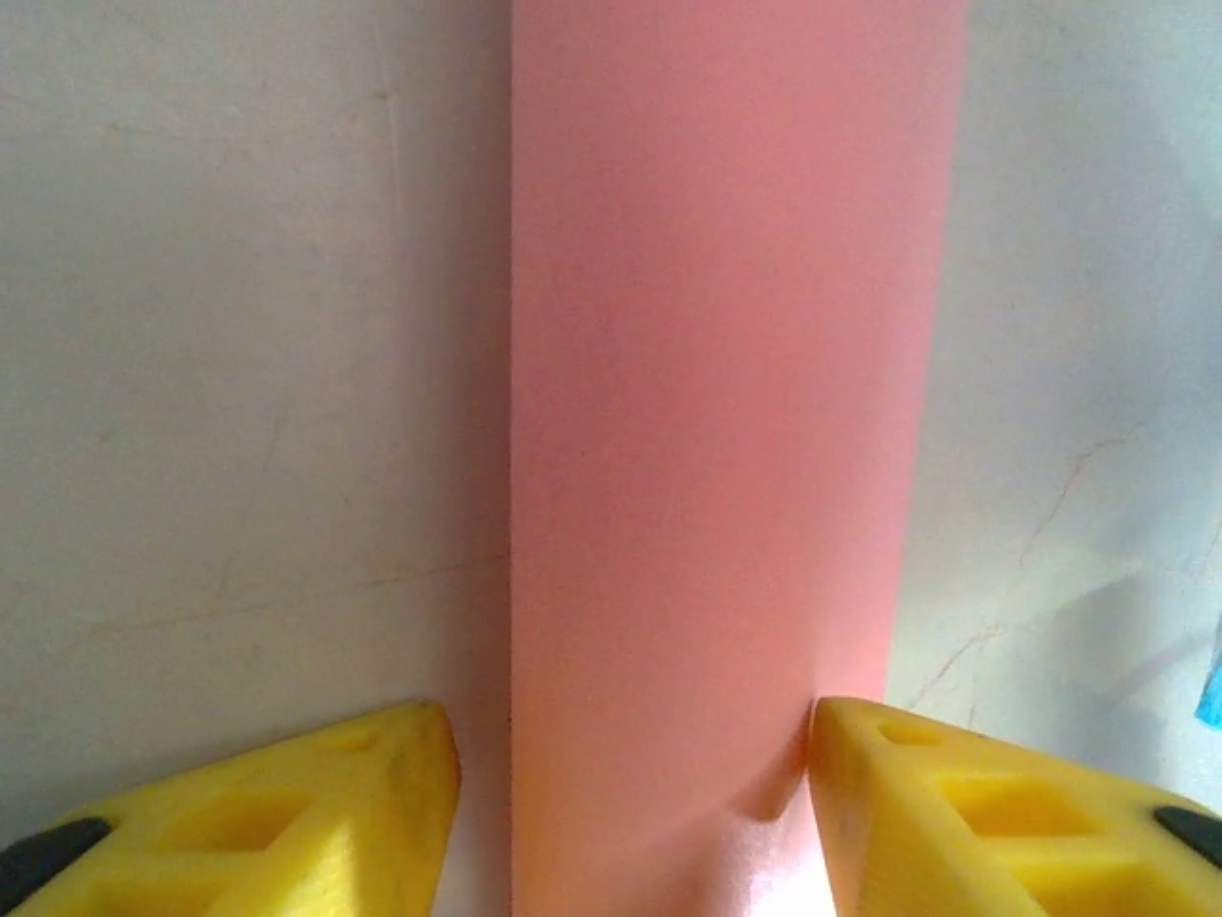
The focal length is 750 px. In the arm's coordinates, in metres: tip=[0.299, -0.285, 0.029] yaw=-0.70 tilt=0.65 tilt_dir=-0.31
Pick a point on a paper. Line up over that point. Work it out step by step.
Paper: pixel (726, 440)
Spot straight below the gripper: (593, 712)
Error right in the image ≈ 0.024 m
Error up in the image ≈ 0.034 m
Image right, in the arm's axes = (cos(yaw), sin(yaw)) = (cos(-0.70), sin(-0.70)) = (0.765, -0.644)
Image up, in the arm's axes = (-sin(yaw), cos(yaw)) = (0.644, 0.765)
Move = error right · image right + error up · image up = 0.024 · (0.765, -0.644) + 0.034 · (0.644, 0.765) = (0.040, 0.011) m
New position = tip + move = (0.299, -0.285) + (0.040, 0.011) = (0.339, -0.274) m
Length of the move = √(0.040² + 0.011²) = 0.041 m
Lined up to begin with (within 0.02 m)? 0.041 ≥ 0.02, so no
